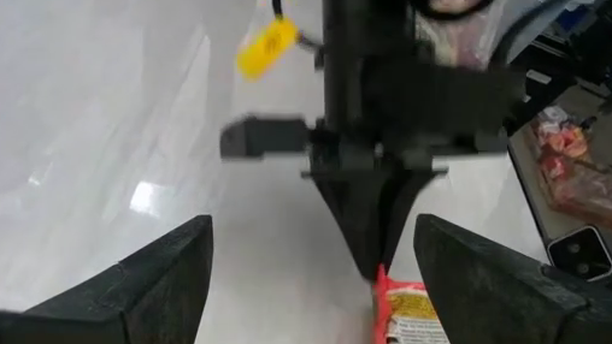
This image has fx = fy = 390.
<question>Can you tell me whether the surface at 572,114 or the surface at 52,280 is closer to the camera?</question>
<answer>Should be the surface at 52,280.</answer>
<question>Give me the direct distance from the surface at 572,114 to the surface at 598,148. Give it in m.</question>
<answer>It comes to 0.263 meters.</answer>
<question>Let me know the depth of the surface at 598,148. Give it in m.</question>
<answer>Somewhere near 2.429 meters.</answer>
<question>How far off is the surface at 519,218 from whoever took this picture in m?</question>
<answer>Maybe 0.373 meters.</answer>
<question>whether the surface at 383,128 is farther from the viewer than the surface at 537,132
(yes/no)</question>
<answer>no</answer>
